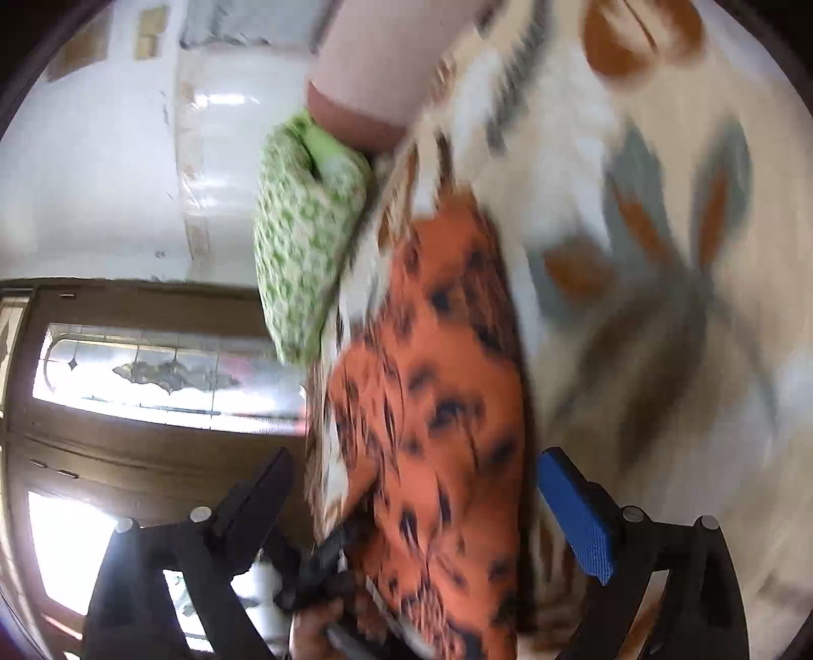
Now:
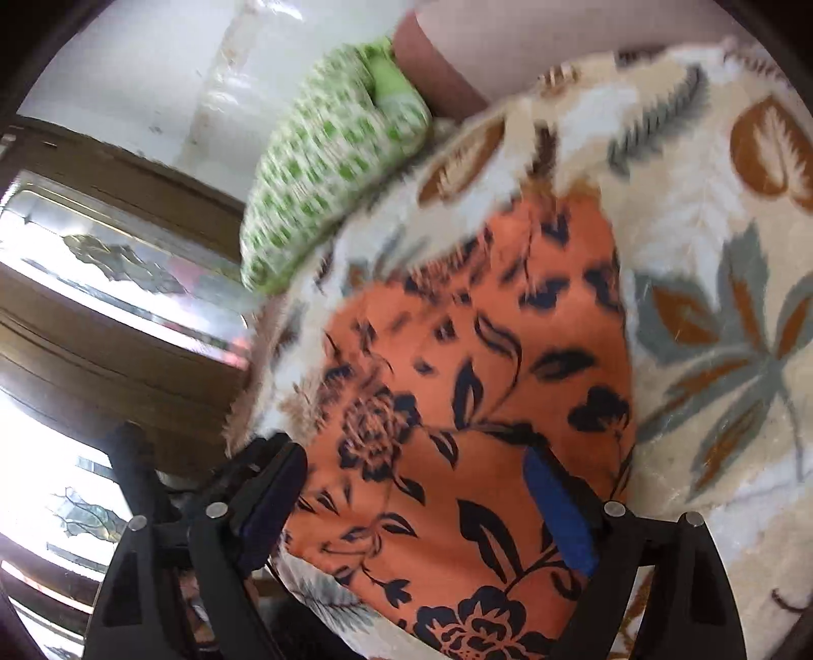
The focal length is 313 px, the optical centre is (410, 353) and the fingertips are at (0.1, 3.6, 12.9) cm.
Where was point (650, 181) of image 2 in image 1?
[523, 145]
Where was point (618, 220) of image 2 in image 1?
[504, 205]
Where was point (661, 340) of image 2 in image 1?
[562, 313]
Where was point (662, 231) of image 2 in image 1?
[543, 192]
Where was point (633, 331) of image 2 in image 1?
[532, 321]
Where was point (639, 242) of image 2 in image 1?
[526, 217]
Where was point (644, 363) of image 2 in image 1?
[550, 348]
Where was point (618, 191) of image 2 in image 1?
[500, 173]
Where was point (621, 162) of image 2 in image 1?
[498, 139]
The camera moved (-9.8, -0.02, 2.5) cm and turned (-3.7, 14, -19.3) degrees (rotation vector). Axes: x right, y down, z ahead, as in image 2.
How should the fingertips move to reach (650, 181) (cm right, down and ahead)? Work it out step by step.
Match in image 1: (523, 145)
Lens distortion: too large to triangulate
Depth by eye ≈ 15.5 cm
Right of the camera ≈ 17.9 cm
Down from the camera ≈ -12.8 cm
Offset = (right, down, depth) − fingertips = (17.9, -12.8, 15.5) − (0.1, 3.6, 12.9) = (17.8, -16.4, 2.6) cm
If I closed now, would that point be between the fingertips? no
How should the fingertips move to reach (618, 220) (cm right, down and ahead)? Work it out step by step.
Match in image 1: (504, 205)
Lens distortion: too large to triangulate
Depth by eye ≈ 16.8 cm
Right of the camera ≈ 14.5 cm
Down from the camera ≈ -9.3 cm
Offset = (right, down, depth) − fingertips = (14.5, -9.3, 16.8) − (0.1, 3.6, 12.9) = (14.4, -12.9, 3.9) cm
If I closed now, would that point be between the fingertips? no
